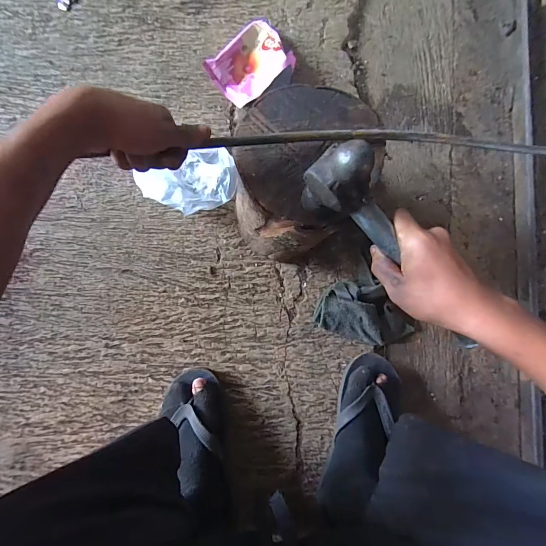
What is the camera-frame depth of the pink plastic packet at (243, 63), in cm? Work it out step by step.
Opposite edges: (216, 87), (280, 36)
Physical size parallel to the image plane ~ 15.3 cm
Size in pixels = sqrt((280 - 216)**2 + (87 - 36)**2) = 82 px
Focal length ~ 330 px
Depth = focal length * physical size / size in pixels = 330 * 15.3 / 82 = 61.6 cm
